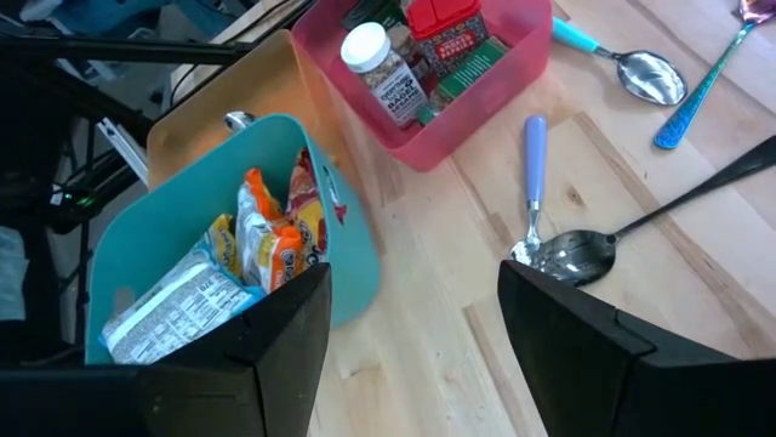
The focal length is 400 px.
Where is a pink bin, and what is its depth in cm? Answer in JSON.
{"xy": [518, 18], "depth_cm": 38.1}
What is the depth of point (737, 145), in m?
0.292
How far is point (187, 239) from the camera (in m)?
0.452
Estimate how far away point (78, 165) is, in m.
0.679
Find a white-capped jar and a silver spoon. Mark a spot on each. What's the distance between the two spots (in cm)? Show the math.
White-capped jar: at (372, 61), depth: about 34.0 cm
Silver spoon: at (575, 256), depth: about 29.9 cm
Difference in the image plane: about 22.5 cm
Depth difference = 34.0 - 29.9 = 4.1 cm
Total distance = sqrt(difference in the image plane^2 + depth difference^2) = sqrt(22.5^2 + 4.1^2) = 22.9 cm
